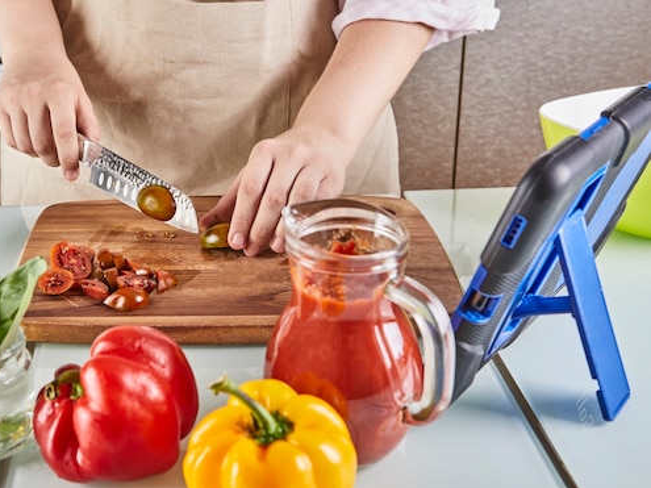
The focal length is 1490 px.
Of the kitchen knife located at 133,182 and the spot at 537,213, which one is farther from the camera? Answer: The kitchen knife located at 133,182.
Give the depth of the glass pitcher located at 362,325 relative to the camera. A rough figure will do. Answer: Approximately 999 mm.
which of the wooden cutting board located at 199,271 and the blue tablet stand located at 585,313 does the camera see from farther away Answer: The wooden cutting board.
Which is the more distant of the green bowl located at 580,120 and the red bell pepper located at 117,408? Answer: The green bowl.
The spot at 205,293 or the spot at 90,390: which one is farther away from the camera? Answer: The spot at 205,293.
